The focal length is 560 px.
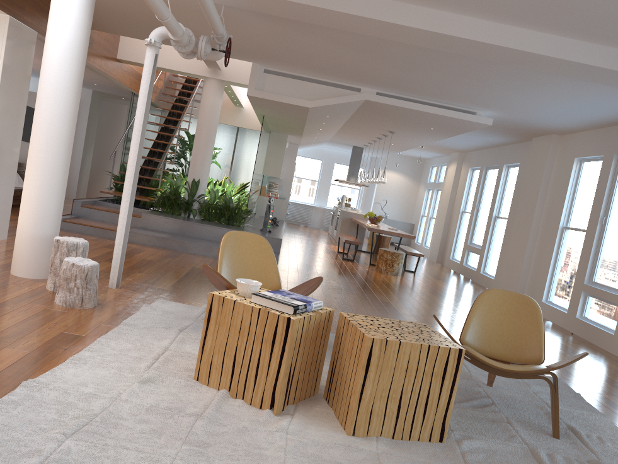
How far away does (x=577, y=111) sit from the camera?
22.1 ft

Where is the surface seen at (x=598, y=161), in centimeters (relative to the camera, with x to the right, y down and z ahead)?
(394, -95, 757)

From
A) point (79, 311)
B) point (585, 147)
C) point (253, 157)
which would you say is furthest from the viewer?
point (253, 157)

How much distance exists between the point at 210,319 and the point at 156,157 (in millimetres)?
7740

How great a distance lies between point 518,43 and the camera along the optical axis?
15.1 feet

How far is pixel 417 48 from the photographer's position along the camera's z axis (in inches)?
213

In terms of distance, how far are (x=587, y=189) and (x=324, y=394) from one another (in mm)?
6049

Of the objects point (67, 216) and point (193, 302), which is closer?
point (193, 302)

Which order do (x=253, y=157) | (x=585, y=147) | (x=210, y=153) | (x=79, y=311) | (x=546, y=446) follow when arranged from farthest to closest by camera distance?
(x=253, y=157), (x=210, y=153), (x=585, y=147), (x=79, y=311), (x=546, y=446)

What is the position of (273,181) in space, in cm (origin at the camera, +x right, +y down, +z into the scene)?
(-96, -135, 1503)

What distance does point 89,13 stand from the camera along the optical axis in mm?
4646

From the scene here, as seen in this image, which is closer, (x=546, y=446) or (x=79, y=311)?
(x=546, y=446)

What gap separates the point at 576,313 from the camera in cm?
720

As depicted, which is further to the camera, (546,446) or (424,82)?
(424,82)

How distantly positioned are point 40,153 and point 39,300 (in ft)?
4.14

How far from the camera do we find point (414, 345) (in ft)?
9.24

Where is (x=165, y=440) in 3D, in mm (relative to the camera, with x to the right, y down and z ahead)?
(-614, 896, 2396)

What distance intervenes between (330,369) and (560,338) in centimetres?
451

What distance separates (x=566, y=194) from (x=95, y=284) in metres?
6.64

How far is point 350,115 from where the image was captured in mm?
9460

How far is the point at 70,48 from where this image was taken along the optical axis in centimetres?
456

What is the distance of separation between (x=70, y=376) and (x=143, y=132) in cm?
258

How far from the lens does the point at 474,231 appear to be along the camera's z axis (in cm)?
1178
